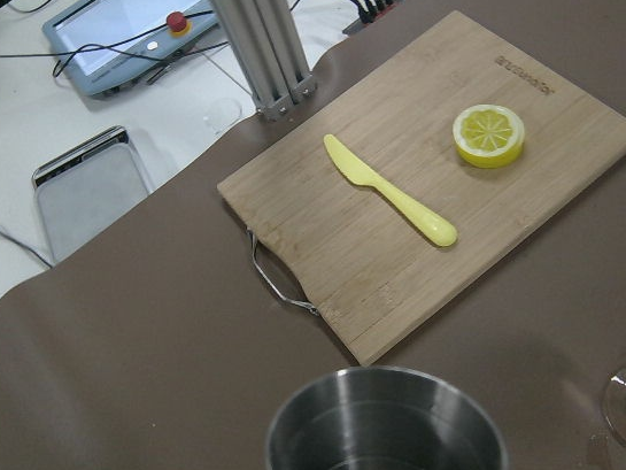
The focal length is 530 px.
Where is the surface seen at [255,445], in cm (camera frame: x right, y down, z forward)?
(-4.4, 16.1, 40.6)

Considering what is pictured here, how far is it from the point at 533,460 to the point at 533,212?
0.209 meters

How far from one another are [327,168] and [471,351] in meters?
0.227

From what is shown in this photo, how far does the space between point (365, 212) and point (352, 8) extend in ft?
1.368

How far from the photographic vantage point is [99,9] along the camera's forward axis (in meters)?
0.887

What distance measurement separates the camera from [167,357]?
17.83 inches

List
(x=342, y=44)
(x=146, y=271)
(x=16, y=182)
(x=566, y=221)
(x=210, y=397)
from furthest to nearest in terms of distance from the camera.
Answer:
(x=16, y=182), (x=342, y=44), (x=146, y=271), (x=566, y=221), (x=210, y=397)

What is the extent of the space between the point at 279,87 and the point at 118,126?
0.970 feet

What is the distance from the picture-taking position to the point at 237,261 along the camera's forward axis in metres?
0.499

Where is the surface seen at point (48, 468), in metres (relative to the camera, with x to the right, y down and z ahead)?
(-0.203, 0.180, 0.413)

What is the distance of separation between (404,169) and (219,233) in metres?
0.190

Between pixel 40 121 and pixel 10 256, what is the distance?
0.237 meters

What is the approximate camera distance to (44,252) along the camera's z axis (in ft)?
2.121

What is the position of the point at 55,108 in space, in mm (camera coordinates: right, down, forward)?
(-377, -185, 801)

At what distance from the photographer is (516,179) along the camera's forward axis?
49.1 centimetres

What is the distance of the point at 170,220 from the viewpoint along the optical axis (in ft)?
1.749

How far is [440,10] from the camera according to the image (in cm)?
64.4

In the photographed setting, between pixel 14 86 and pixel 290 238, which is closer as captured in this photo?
pixel 290 238

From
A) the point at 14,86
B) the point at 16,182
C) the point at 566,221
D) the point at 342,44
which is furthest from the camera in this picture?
the point at 14,86

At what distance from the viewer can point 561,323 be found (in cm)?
42.9

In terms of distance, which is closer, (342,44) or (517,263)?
(517,263)

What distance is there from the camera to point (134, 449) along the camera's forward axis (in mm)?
414

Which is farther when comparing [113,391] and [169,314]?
[169,314]
